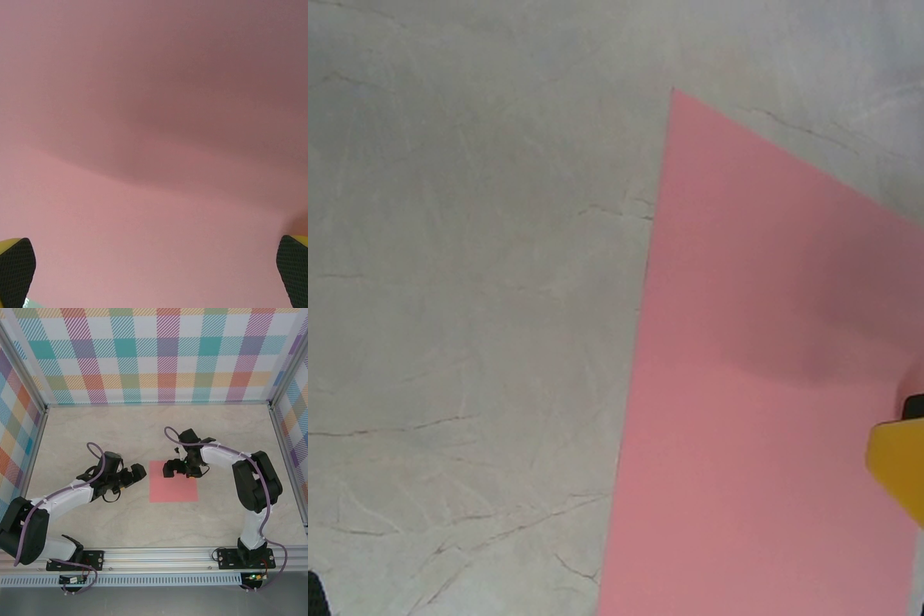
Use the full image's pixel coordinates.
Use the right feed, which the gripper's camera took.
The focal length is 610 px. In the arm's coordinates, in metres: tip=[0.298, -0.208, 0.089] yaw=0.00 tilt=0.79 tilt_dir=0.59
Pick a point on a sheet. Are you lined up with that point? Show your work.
Sheet: pixel (783, 417)
Spot straight below the gripper: (432, 507)
Offset right in the picture ≈ 0.134 m
Offset up in the picture ≈ 0.011 m
Picture right, in the arm's axes = (cos(yaw), sin(yaw)) = (cos(0.00), sin(0.00)) = (1.000, 0.000)
Picture up, in the arm's axes = (-sin(yaw), cos(yaw)) = (0.000, 1.000)
Move = offset right × picture right + offset up × picture up = 0.134 × (1.000, 0.000) + 0.011 × (0.000, 1.000) = (0.134, 0.011) m
New position = tip + move = (0.298, -0.208) + (0.134, 0.011) = (0.432, -0.197) m
Length of the move = √(0.134² + 0.011²) = 0.134 m
Lined up (within 0.02 m)? 0.134 ≥ 0.02, so no
